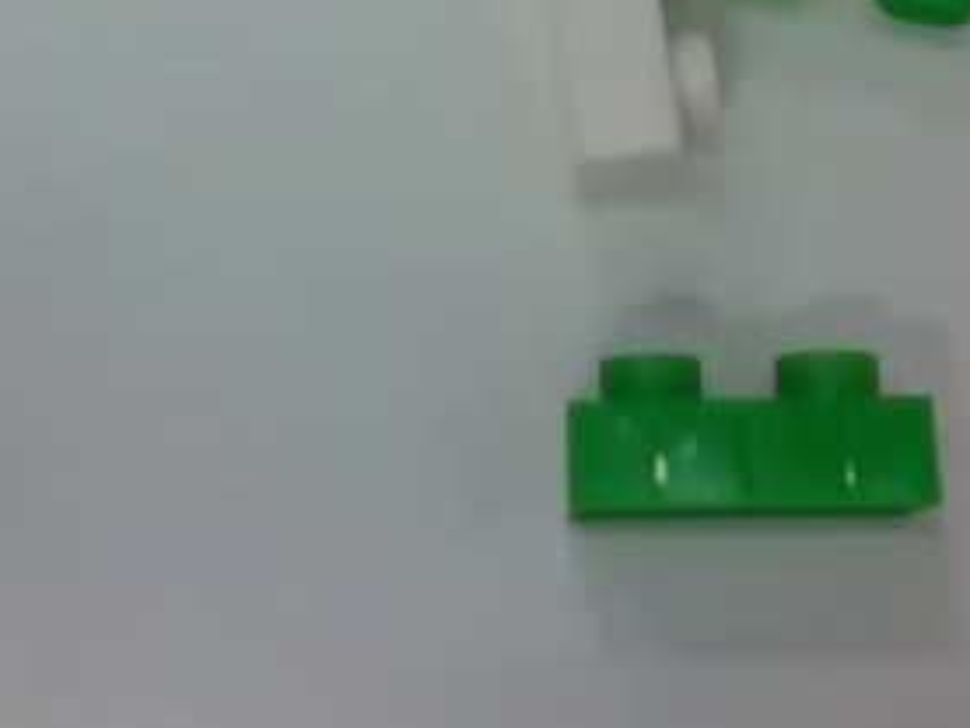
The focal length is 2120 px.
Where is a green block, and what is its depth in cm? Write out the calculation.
Location: (828, 446)
Endpoints: (567, 438), (932, 432)
Apparent span = √((932 - 567)² + (438 - 432)²) = 365 px
Actual span ≈ 3.1 cm
Distance from the camera = focal length × actual span / apparent span = 2120 × 3.1 / 365 = 18.0 cm
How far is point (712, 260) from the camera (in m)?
0.201
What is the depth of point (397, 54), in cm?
20.7
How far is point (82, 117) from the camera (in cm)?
20.7
